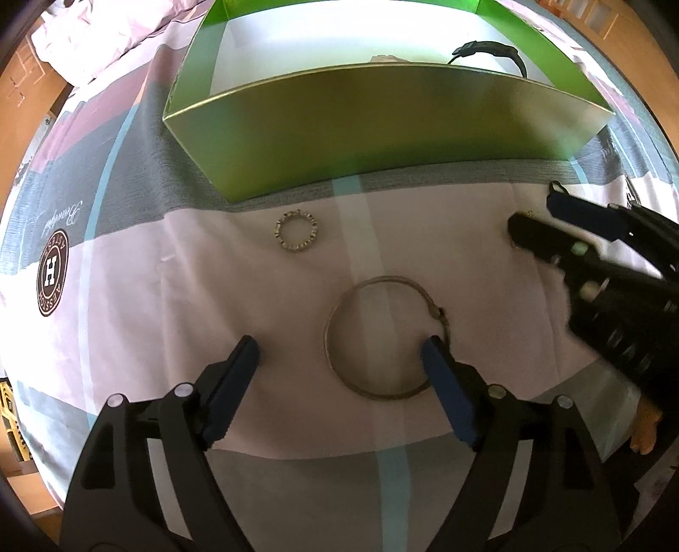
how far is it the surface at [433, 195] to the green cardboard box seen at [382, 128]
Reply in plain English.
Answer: The straight-line distance between the surface at [433, 195] and the green cardboard box seen at [382, 128] is 5.1 centimetres.
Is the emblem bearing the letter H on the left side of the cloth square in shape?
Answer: Circular
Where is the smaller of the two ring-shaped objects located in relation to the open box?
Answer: The smaller ring-shaped object lies on the cloth just in front of the open box.
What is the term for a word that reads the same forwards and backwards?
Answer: A palindrome
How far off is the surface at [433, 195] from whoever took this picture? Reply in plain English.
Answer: From where the picture was taken, the surface at [433, 195] is about 13.4 centimetres away.
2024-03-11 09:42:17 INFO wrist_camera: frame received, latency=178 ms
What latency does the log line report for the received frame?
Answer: The log line reports a latency of 178 ms.
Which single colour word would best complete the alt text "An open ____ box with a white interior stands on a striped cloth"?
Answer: Green
